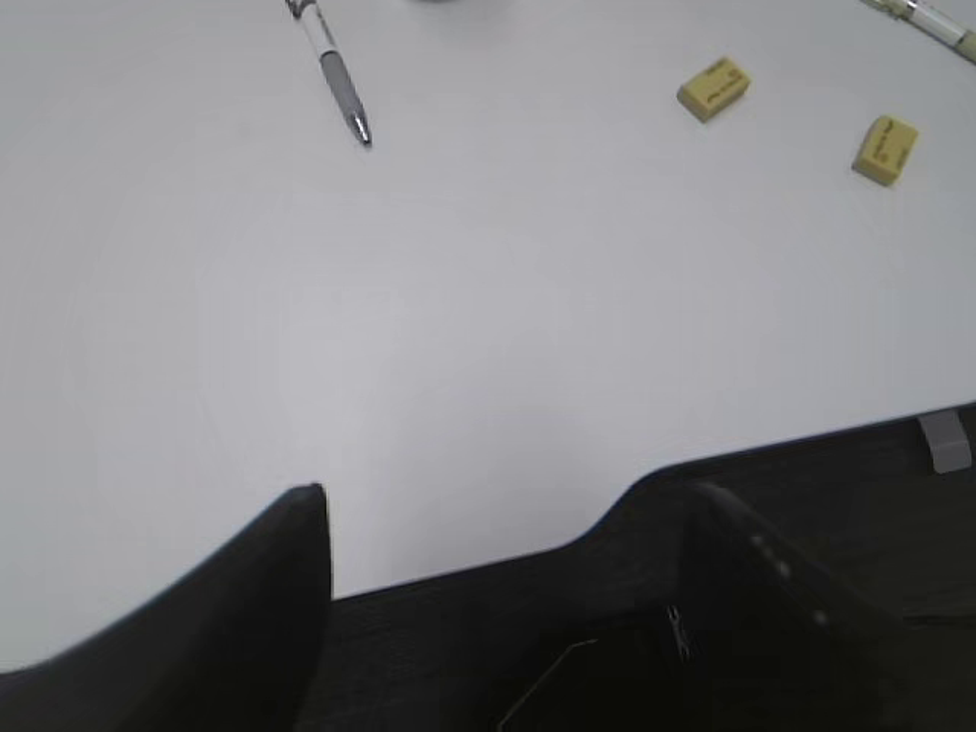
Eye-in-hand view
What lateral and vertical jog brings the TCP onto the line toward the grey pen at <333, 61> in inches? -> Shift 3.3 inches left and 2.7 inches up.
Robot, how far forward along the tool axis is the grey pen at <333, 61> from your fingertips in inches? -> Roughly 12.4 inches ahead of the tips.
